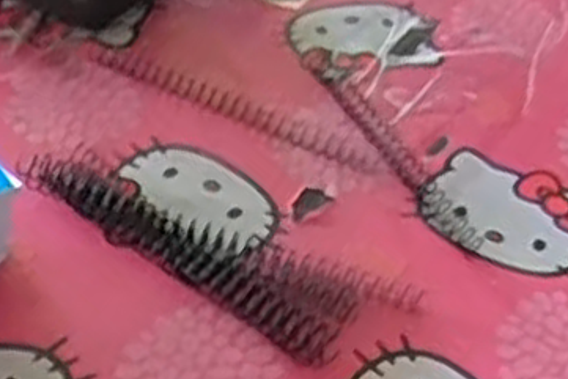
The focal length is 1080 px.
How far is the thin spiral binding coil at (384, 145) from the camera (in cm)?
52.6
